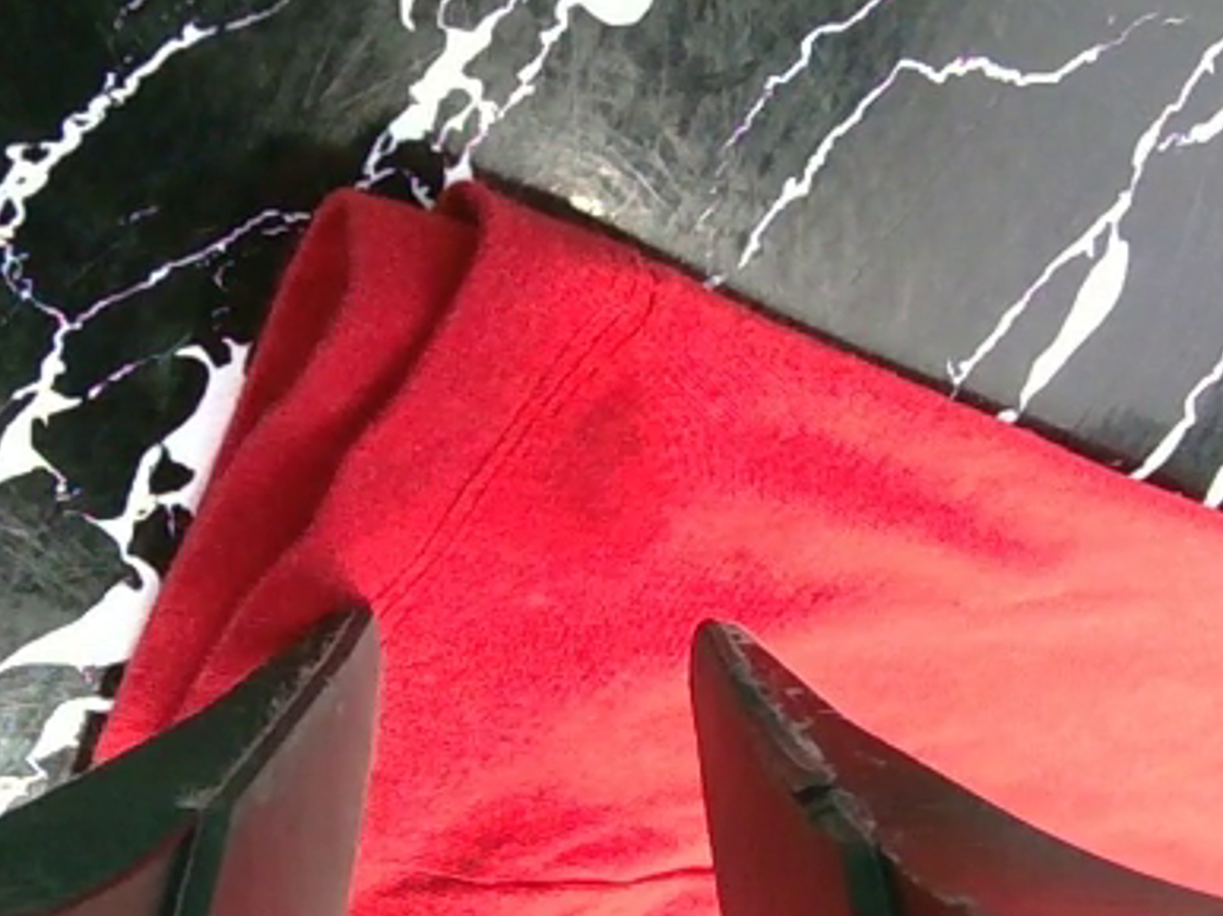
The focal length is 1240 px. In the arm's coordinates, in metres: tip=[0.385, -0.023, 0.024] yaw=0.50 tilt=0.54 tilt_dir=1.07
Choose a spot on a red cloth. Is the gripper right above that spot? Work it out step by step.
Red cloth: pixel (514, 438)
Going straight down, the gripper lands at: (490, 600)
Gap right in the image ~ 0.004 m
Gap up in the image ~ 0.023 m
Image right, in the arm's axes = (cos(yaw), sin(yaw)) = (cos(0.50), sin(0.50)) = (0.878, 0.479)
Image up, in the arm's axes = (-sin(yaw), cos(yaw)) = (-0.479, 0.878)
Move = gap right * image right + gap up * image up = 0.004 * (0.878, 0.479) + 0.023 * (-0.479, 0.878) = (-0.008, 0.022) m
Goal = tip + move = (0.385, -0.023) + (-0.008, 0.022) = (0.377, -0.001) m
Distance to move = sqrt((-0.008)**2 + 0.022**2) = 0.023 m
Lined up (within 0.02 m)? 0.023 >= 0.02, so no
